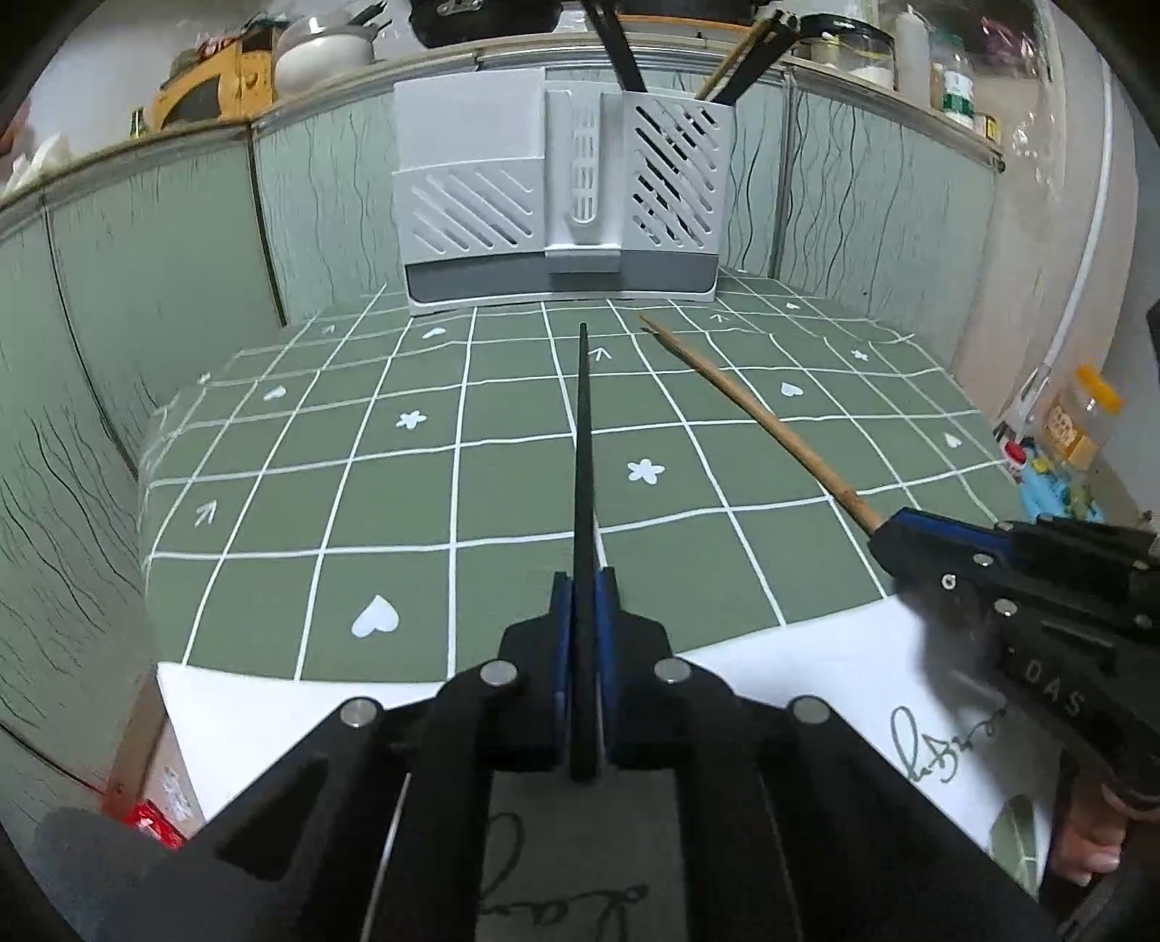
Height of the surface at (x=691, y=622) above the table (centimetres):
0.0
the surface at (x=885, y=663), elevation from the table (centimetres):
0.0
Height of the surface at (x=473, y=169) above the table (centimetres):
10.3
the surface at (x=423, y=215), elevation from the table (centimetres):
7.5
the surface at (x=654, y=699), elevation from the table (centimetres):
3.4
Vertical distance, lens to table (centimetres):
11.2
